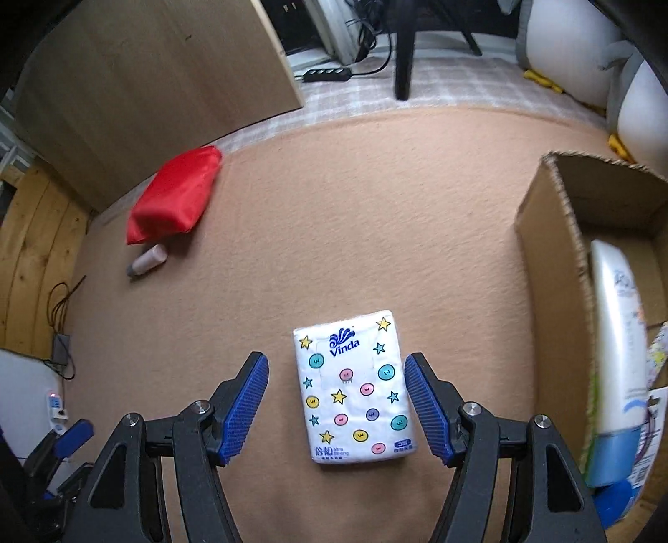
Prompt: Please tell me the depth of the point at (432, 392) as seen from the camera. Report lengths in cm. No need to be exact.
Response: ~9 centimeters

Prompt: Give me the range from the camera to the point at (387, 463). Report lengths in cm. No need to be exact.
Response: ~12 centimeters

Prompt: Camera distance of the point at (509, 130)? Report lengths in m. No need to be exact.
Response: ~0.16 meters

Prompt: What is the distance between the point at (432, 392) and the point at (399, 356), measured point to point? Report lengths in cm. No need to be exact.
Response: ~3 centimeters

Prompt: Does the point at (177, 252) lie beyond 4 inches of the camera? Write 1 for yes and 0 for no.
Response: 1

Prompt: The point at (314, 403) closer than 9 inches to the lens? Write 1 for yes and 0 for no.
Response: 1

